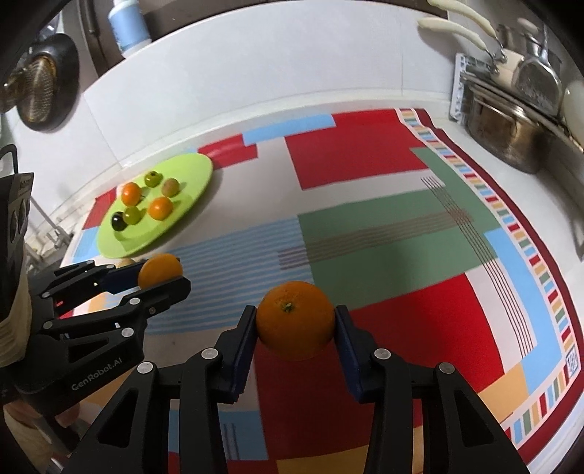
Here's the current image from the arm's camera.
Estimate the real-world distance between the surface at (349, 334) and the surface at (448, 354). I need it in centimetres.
10.3 centimetres
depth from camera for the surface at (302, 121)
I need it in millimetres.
334 millimetres
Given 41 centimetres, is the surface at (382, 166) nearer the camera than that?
yes
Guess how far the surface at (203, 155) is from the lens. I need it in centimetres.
30.7 centimetres
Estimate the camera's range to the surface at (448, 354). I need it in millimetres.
121 millimetres
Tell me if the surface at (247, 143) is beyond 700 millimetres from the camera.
no
